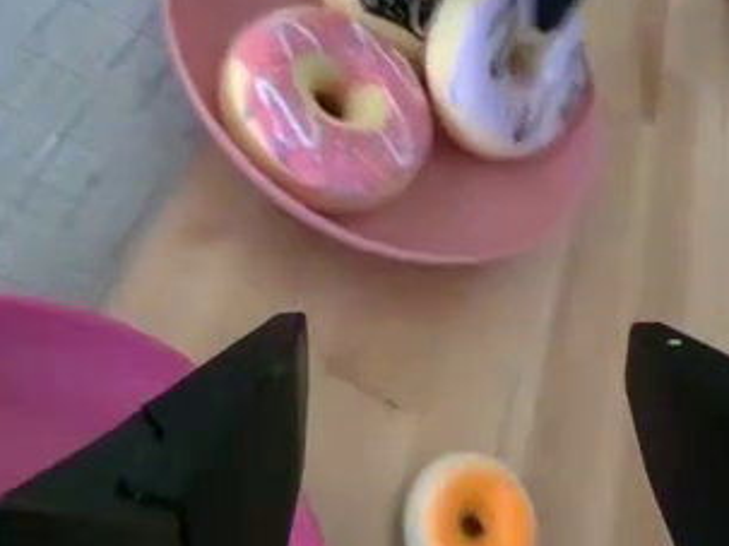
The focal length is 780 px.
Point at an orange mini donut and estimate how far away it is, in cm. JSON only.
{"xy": [467, 513], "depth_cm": 27.9}
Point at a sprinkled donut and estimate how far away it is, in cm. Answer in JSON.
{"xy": [323, 102], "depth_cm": 30.2}
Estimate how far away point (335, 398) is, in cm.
30.2
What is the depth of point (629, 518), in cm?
34.2
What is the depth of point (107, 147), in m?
0.304
